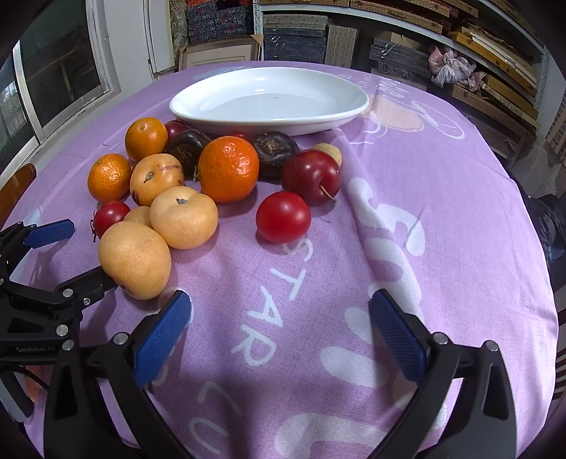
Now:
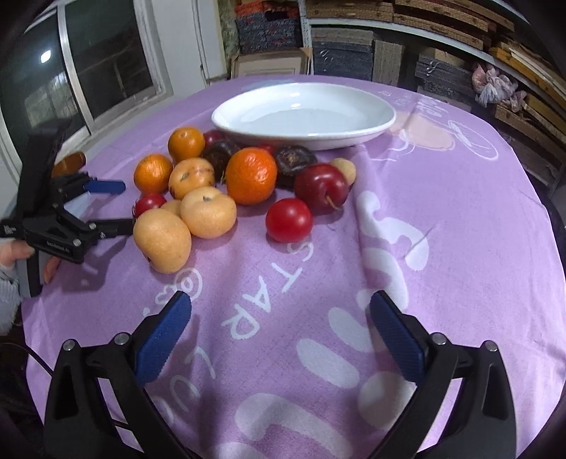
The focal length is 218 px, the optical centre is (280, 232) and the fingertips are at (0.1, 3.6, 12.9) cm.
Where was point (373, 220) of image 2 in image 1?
[371, 209]
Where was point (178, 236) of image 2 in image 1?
[157, 252]
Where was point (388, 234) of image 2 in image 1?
[387, 222]
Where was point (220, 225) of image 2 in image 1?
[204, 231]
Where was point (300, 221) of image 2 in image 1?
[298, 217]
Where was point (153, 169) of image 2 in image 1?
[109, 172]
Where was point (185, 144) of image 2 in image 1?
[146, 138]
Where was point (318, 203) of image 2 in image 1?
[312, 195]
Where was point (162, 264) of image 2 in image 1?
[142, 291]
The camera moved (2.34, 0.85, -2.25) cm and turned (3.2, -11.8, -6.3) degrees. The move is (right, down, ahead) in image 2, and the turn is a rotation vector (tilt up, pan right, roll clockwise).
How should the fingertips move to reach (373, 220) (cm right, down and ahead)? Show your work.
Same point in image 1: (371, 209)
Lens distortion: small
Without the rotation = (371, 209) rotated by (-3.2, 11.8, 6.3) degrees = (431, 233)
Parallax in x = 431 - 373 = 58 px
Pixels from centre = 431 - 280 = 151 px
Depth = (focal length * move right - pixels from centre * move ahead) / parallax = (218 * 2.34 - 151 * (-2.25)) / 58 = (510.12 - (-339.75)) / 58 = 849.87 / 58 = 14.7 cm
Right of the camera: about 6.8 cm
Down from the camera: about -0.9 cm
Offset = (right, down, depth) - fingertips = (6.8, -0.9, 14.7) - (0.1, 3.6, 12.9) = (6.7, -4.5, 1.8) cm
Between the fingers? no
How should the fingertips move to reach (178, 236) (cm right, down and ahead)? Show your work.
Same point in image 1: (157, 252)
Lens distortion: too large to triangulate
Depth: about 13.4 cm
Right of the camera: about -6.8 cm
Down from the camera: about 0.2 cm
Offset = (right, down, depth) - fingertips = (-6.8, 0.2, 13.4) - (0.1, 3.6, 12.9) = (-6.9, -3.4, 0.5) cm
Between the fingers? no
